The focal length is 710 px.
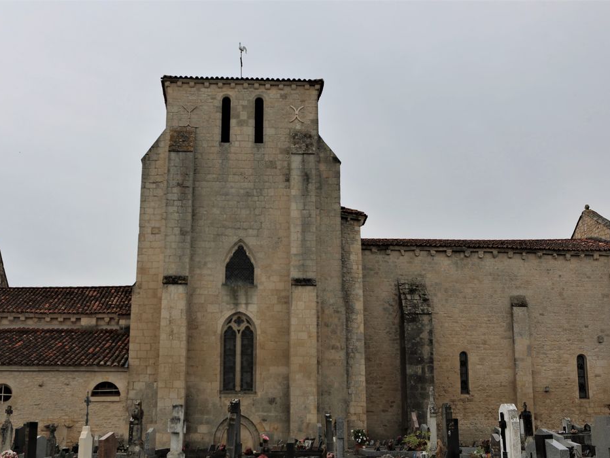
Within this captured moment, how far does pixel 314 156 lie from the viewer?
2560 cm

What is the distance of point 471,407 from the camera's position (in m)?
28.3

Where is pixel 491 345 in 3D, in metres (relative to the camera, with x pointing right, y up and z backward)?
(7.61, -4.75, -29.00)

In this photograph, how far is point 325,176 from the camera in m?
26.2

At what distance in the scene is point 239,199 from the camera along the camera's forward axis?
25.4 meters

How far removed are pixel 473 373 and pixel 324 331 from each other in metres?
7.48

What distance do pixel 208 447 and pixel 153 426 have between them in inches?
74.3

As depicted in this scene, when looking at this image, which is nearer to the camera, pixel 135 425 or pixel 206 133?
pixel 135 425

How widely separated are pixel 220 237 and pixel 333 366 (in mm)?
5992

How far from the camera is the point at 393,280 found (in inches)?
1149

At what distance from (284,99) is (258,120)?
1.26 metres

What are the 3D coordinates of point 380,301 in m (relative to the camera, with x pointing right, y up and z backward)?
(3.08, -2.96, -28.86)

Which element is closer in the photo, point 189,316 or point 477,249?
point 189,316

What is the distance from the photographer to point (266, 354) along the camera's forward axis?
79.5 ft

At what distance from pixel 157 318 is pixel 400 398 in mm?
10130

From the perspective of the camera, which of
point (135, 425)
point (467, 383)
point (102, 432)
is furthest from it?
point (467, 383)

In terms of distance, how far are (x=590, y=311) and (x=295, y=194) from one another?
13.9m

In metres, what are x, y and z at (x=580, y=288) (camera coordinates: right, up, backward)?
(11.55, -2.50, -29.87)

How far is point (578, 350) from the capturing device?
2929 centimetres

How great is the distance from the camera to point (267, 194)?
25.6 metres

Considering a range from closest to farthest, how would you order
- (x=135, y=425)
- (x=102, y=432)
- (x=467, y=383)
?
(x=135, y=425) → (x=102, y=432) → (x=467, y=383)

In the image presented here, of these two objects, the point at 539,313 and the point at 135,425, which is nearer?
the point at 135,425

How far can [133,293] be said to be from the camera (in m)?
24.5
